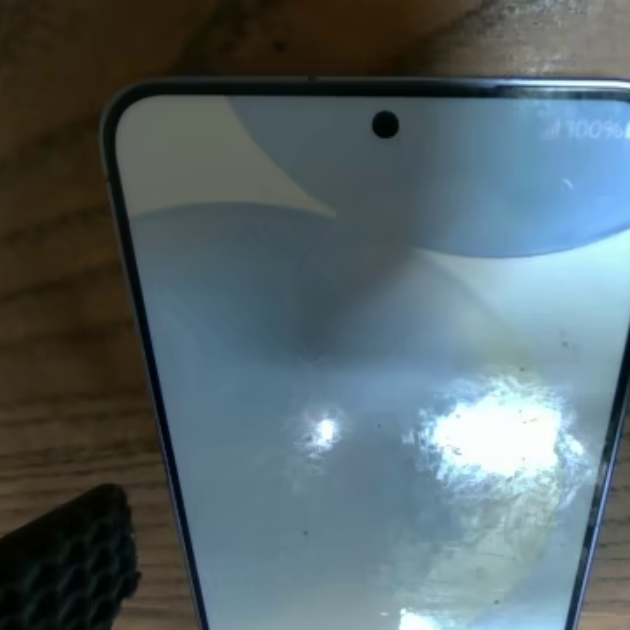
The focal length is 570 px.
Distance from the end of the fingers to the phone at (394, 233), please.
The gap from the gripper tips to the phone at (394, 233) is around 4.8 centimeters.
